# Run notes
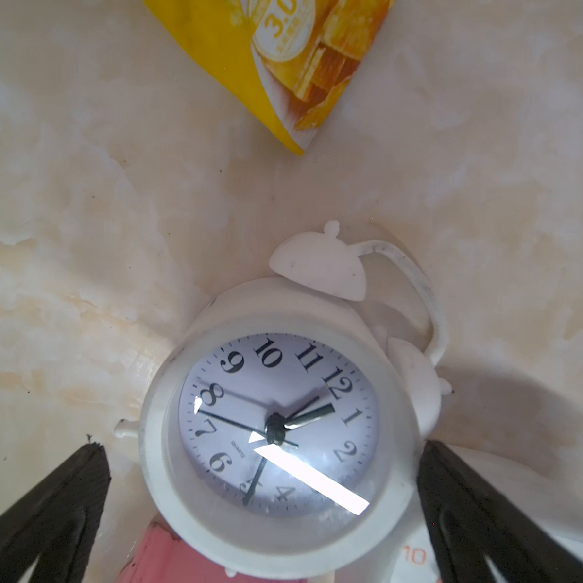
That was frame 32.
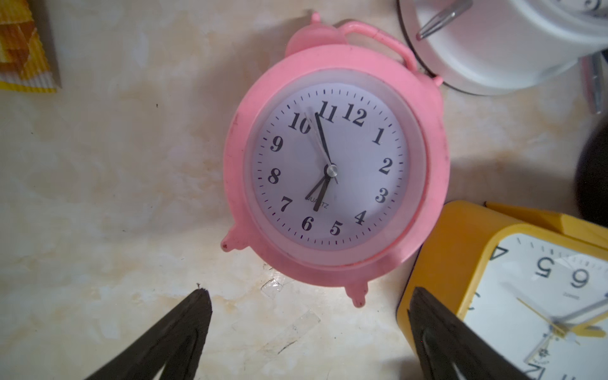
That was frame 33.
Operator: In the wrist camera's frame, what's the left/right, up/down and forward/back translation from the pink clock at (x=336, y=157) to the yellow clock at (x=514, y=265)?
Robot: 9.5 cm right / 5.4 cm down / 0.3 cm forward
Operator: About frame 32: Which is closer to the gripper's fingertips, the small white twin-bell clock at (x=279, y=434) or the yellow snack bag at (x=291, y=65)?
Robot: the small white twin-bell clock
